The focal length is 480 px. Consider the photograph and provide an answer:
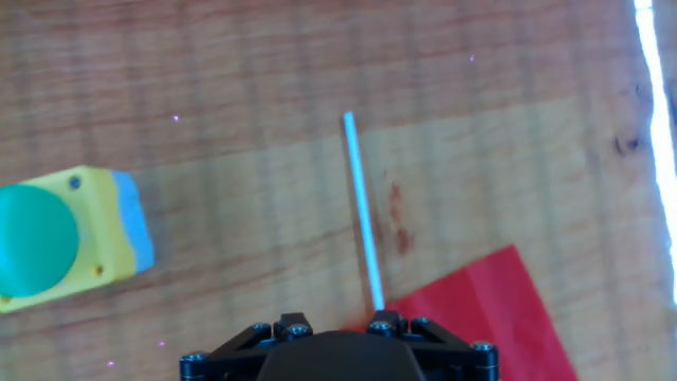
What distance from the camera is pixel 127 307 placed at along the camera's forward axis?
34.4 centimetres

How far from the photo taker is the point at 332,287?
1.139 ft

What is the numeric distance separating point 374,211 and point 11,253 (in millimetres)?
223

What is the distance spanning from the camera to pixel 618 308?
35.1cm

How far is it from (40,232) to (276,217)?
145mm

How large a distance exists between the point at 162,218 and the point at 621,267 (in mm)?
336

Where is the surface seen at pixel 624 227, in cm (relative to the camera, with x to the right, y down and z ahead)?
(20.7, 2.2, 35.2)

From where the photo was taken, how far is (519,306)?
34.8cm

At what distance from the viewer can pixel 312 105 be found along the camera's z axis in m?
0.347

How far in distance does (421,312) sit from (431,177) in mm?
98

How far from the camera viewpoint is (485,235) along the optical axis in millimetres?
350

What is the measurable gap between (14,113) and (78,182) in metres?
0.116

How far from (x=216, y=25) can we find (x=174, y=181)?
11.6cm

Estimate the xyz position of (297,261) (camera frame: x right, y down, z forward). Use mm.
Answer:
(-33, 47, 347)

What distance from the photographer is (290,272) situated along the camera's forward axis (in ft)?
1.137

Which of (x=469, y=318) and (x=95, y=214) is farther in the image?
(x=469, y=318)

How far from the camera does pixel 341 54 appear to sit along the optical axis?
34.8cm

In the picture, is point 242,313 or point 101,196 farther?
point 242,313

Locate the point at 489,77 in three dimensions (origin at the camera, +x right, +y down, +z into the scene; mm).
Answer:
(107, -87, 350)

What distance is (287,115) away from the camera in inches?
13.66
